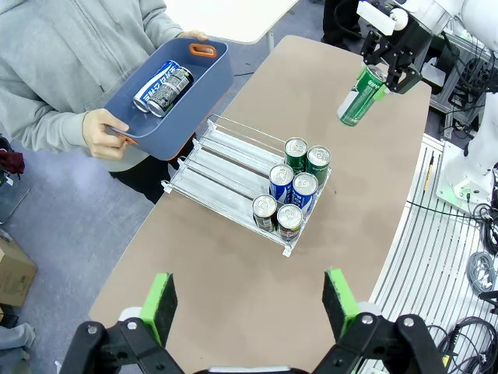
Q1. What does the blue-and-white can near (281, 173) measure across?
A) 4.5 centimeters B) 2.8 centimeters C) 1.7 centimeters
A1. A) 4.5 centimeters

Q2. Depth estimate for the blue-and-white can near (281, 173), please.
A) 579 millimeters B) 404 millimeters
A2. A) 579 millimeters

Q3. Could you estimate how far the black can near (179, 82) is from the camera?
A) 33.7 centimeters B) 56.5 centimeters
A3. B) 56.5 centimeters

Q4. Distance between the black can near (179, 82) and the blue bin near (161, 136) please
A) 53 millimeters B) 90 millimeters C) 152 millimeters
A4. C) 152 millimeters

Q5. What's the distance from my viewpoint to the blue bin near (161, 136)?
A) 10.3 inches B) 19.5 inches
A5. B) 19.5 inches

